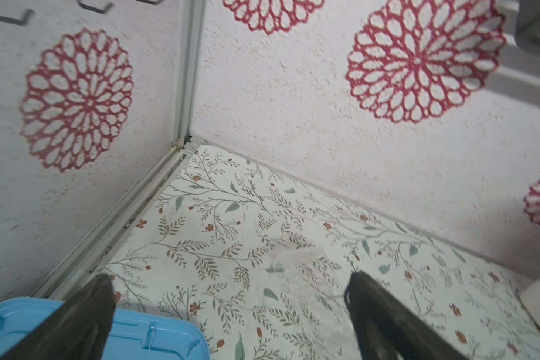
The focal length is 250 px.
does the blue lid at pixel 148,340 fall within 400 mm of gripper tips
Write 1 for yes and 0 for no.
=> 1
